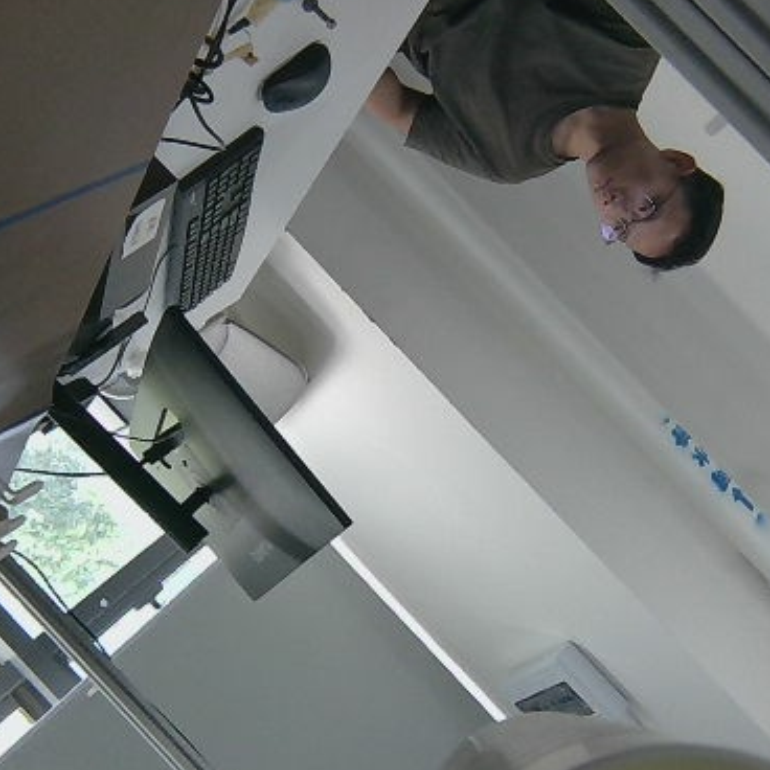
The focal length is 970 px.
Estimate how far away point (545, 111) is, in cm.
176.2
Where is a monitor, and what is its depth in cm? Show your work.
Position in the image: (212, 446)
Edges: (145, 368), (302, 561)
Span in the image = sqrt((302 - 145)^2 + (561 - 368)^2) = 249 px
True span: about 30.8 cm
Distance = focal length * true span / span in the image = 970 * 30.8 / 249 = 120.0 cm
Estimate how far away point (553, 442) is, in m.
2.515
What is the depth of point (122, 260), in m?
1.058
